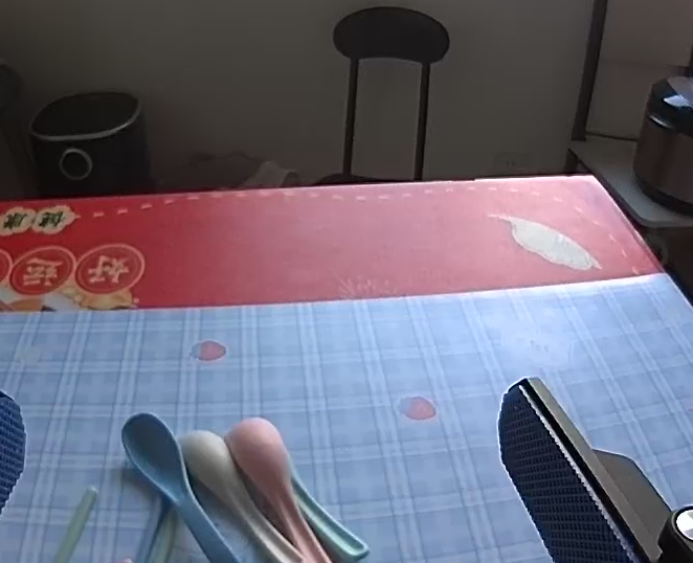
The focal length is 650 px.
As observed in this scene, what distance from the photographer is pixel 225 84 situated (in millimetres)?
1352

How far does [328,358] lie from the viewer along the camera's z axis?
21.33 inches

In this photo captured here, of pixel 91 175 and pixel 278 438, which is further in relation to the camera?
pixel 91 175

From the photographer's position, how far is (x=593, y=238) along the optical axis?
0.697 meters

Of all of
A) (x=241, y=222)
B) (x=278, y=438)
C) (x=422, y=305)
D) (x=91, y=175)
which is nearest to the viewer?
(x=278, y=438)

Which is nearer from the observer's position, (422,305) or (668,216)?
(422,305)

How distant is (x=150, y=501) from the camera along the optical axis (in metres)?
0.418

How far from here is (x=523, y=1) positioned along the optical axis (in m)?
1.347

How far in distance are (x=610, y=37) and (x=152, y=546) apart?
1511 millimetres

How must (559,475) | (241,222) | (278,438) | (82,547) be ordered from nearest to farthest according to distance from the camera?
(559,475), (82,547), (278,438), (241,222)

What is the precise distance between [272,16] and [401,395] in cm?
102.3

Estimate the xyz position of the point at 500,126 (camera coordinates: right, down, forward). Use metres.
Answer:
(0.387, -0.373, 1.532)

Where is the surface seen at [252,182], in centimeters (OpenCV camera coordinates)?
(-21.0, -22.2, 143.4)

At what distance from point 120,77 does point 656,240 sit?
4.065 ft

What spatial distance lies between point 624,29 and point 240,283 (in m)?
1.294

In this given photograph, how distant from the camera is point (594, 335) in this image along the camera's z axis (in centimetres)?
57.5

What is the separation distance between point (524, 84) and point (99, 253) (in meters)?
1.173

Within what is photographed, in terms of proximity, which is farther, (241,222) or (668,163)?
(668,163)

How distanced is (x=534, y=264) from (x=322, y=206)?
0.798ft

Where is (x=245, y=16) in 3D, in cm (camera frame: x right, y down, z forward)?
(-20.4, -55.8, 127.1)

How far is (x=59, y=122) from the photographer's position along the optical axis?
1188 mm

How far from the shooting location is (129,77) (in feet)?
4.279

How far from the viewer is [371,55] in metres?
1.305
